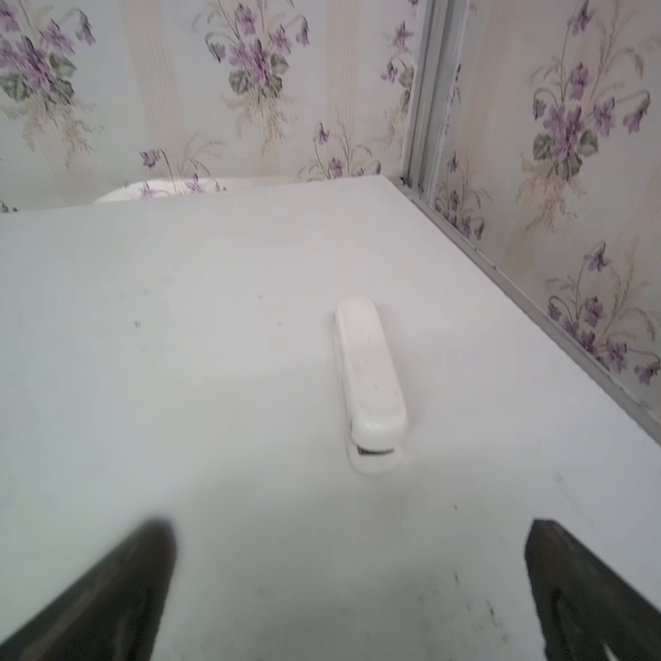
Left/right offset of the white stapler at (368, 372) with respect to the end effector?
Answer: 15mm to the right.
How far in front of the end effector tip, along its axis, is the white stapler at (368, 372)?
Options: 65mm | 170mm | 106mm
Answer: 106mm
